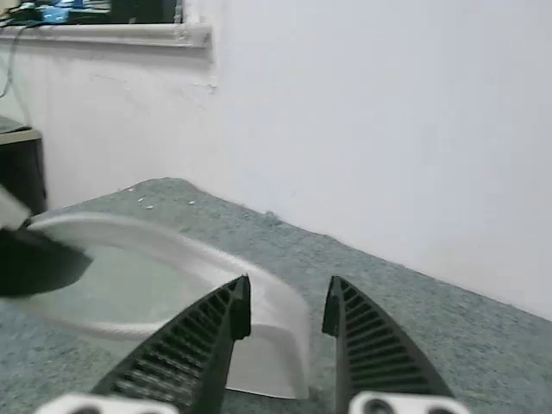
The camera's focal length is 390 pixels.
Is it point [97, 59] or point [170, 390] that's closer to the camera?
Point [170, 390].

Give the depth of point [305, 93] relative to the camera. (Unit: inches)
20.6 in.

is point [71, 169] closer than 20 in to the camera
No.

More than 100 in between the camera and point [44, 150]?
No.

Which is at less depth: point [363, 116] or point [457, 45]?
Point [457, 45].

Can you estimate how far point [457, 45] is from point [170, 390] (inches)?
16.4 in.

